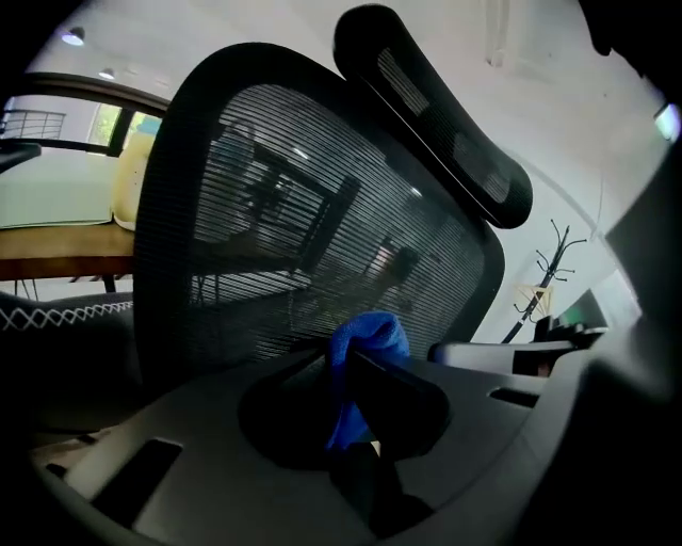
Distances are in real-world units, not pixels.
I want to know how far pixel x=271, y=326 is from pixel x=471, y=320. 33.9 centimeters
When you look at this photo, can you tell me which of the two, pixel x=385, y=218 or pixel x=289, y=247, is positioned farther away from the camera that took it? Pixel x=385, y=218
Pixel x=471, y=320: more than 10 centimeters from the lens or not? True or false? True
Which is at less depth: pixel x=237, y=257 or pixel x=271, y=326? Pixel x=237, y=257
